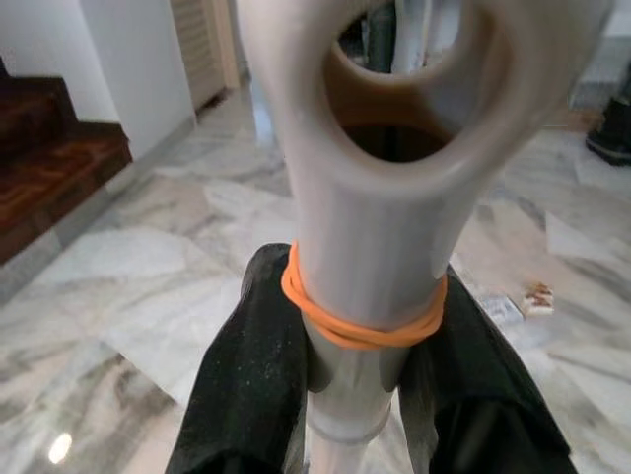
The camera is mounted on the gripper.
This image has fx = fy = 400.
In this picture, how far from the camera is the point at (529,335)? (in m) -> 1.005 m
What's the distance to the point at (555,384) from the camera position? (in m) -> 0.894 m
Check whether the distance from the camera to the point at (562,325) is below 2.6 m. Yes or no? -> yes
Measure how far the point at (145,334) and the point at (118,308) are from each other. (in m) -> 0.146 m
